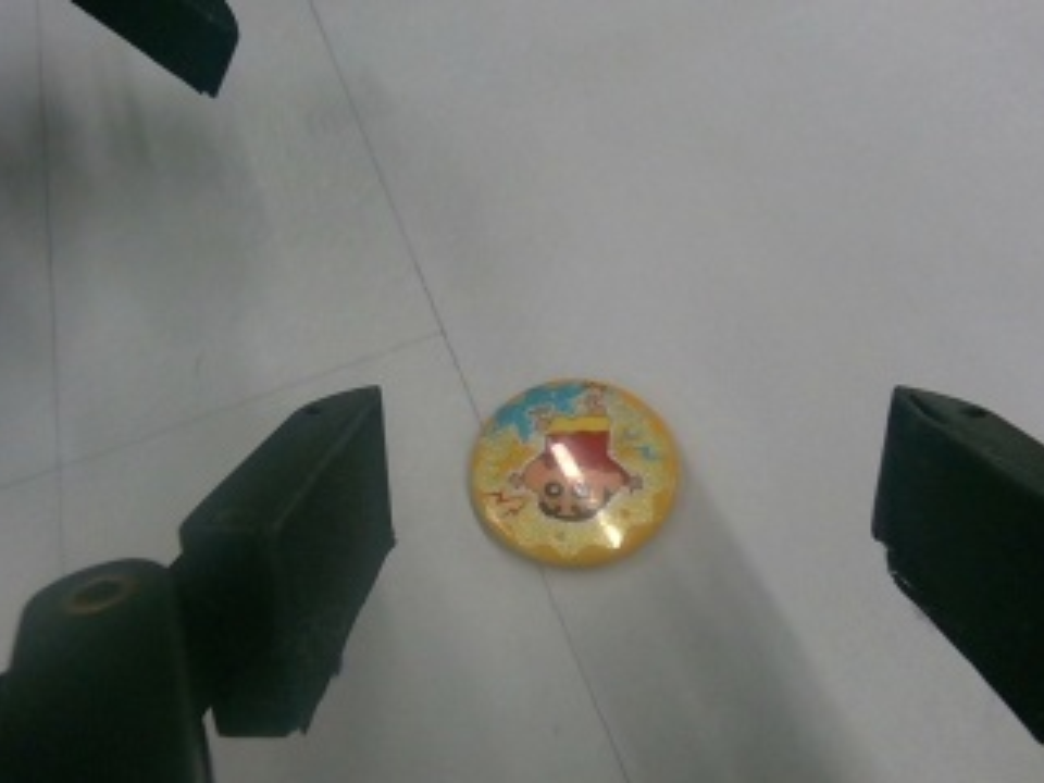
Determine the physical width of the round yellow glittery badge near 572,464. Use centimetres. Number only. 4.2
